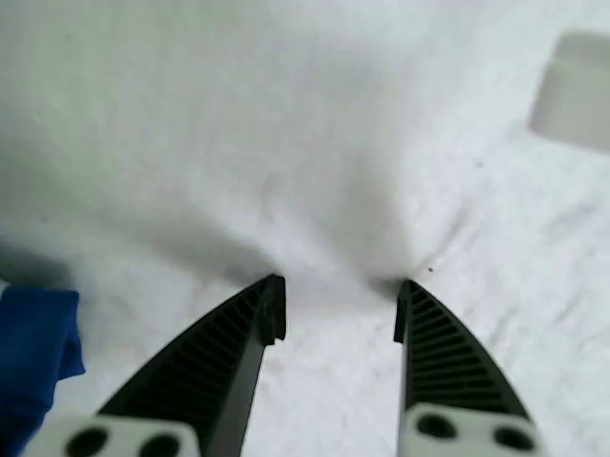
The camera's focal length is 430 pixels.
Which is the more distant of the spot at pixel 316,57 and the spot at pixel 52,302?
the spot at pixel 52,302
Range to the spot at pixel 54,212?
11.0 centimeters
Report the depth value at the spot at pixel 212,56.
8.8 centimeters
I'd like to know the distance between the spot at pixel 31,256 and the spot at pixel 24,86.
4.9 centimeters
